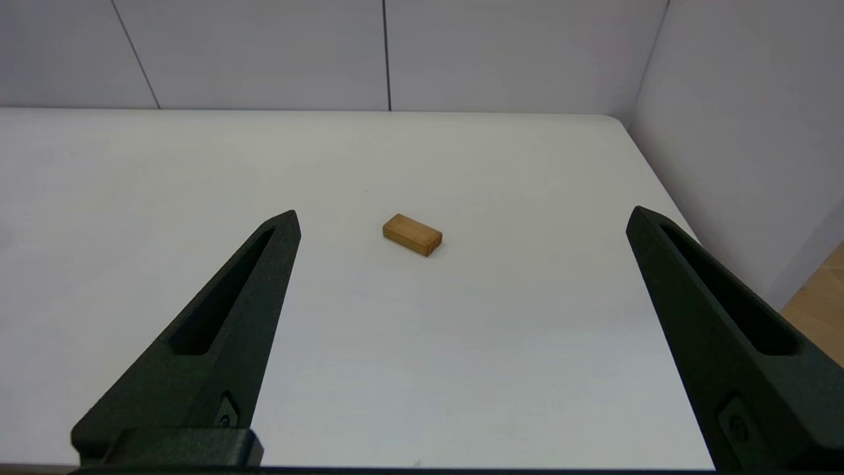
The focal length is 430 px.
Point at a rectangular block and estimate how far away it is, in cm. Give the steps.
Position in the image: (412, 233)
Edge pixels: (386, 222), (438, 247)
Apparent size = sqrt((438 - 386)^2 + (247 - 222)^2) = 58 px
Actual size ≈ 6.3 cm
Depth = focal length * actual size / apparent size = 430 * 6.3 / 58 = 46.7 cm
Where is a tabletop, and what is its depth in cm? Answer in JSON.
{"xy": [132, 198], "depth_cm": 53.1}
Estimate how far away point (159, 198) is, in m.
0.531
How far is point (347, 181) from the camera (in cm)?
55.5
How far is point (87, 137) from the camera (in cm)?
66.7
